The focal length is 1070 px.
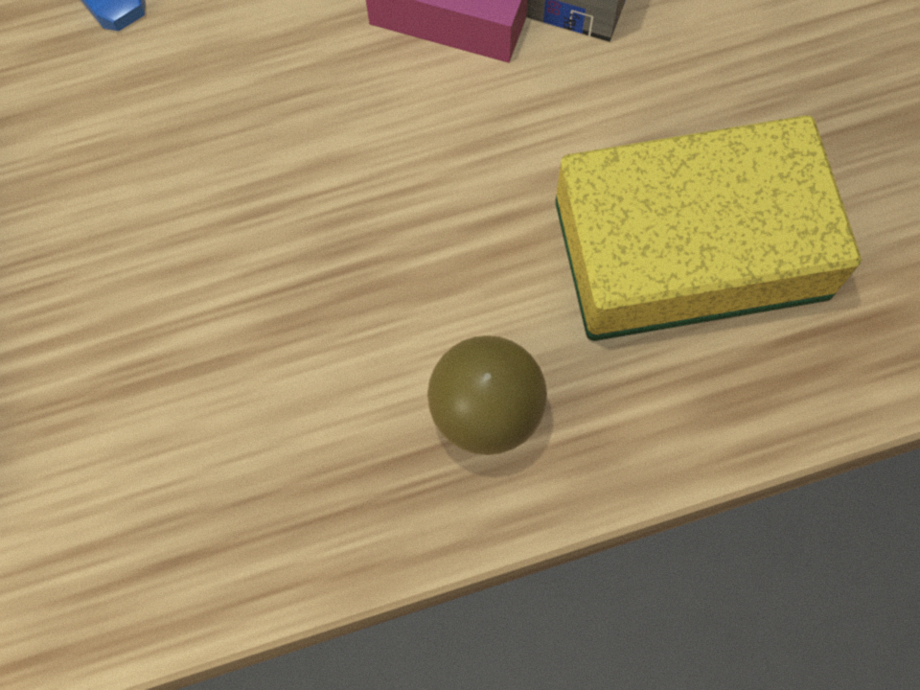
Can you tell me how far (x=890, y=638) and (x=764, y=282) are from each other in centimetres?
85.3

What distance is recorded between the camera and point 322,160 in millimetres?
411

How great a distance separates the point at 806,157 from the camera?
0.371 m

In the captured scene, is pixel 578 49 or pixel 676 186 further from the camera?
pixel 578 49

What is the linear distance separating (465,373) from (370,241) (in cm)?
8.4

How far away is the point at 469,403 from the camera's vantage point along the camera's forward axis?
13.30 inches

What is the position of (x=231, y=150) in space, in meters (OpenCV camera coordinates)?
(-0.088, -0.075, 0.413)

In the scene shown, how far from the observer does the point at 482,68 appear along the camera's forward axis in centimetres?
42.4

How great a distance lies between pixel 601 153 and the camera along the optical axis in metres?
0.372

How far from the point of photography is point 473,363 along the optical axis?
13.41 inches

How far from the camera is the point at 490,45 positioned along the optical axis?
0.418 metres

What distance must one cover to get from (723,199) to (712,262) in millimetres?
24

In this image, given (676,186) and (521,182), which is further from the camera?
(521,182)

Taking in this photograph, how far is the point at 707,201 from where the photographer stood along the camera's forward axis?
0.365 meters

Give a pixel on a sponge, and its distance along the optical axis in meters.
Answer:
(703, 227), 0.362 meters

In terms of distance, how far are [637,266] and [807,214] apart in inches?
2.42

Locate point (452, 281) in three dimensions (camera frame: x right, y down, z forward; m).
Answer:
(-0.003, -0.023, 0.393)
